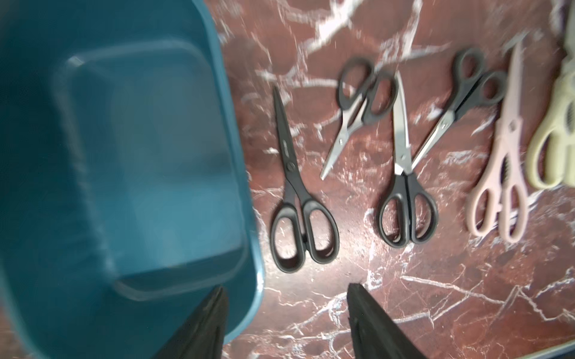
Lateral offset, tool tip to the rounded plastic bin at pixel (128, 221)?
Left 15.0 cm

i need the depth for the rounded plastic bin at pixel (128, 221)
Around 19.0 cm

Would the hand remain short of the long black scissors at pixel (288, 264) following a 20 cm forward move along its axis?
No

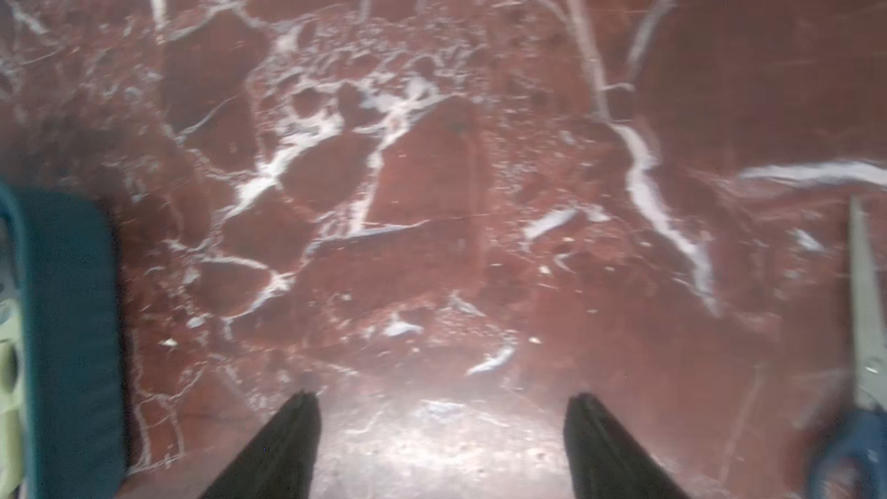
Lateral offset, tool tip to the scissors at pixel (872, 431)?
Right 21.3 cm

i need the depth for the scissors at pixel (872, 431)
Around 18.3 cm

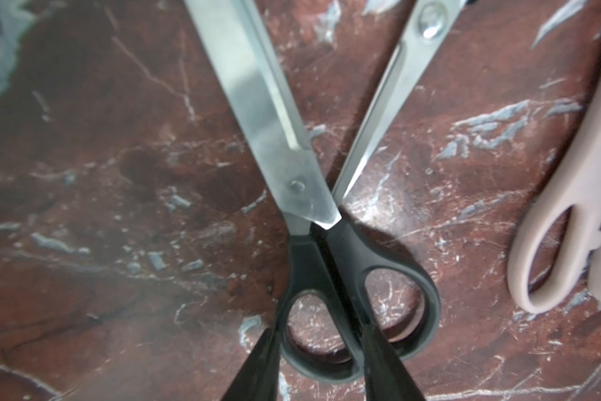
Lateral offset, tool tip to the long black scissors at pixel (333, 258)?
Right 0.5 cm

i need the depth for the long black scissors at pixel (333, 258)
Around 8.6 cm

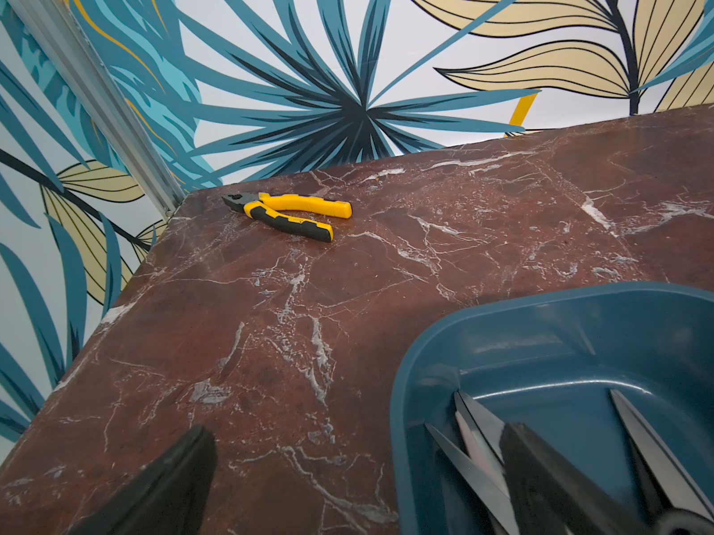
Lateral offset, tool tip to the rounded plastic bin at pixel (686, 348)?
Right 15.7 cm

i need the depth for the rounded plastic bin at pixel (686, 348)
Around 14.2 cm

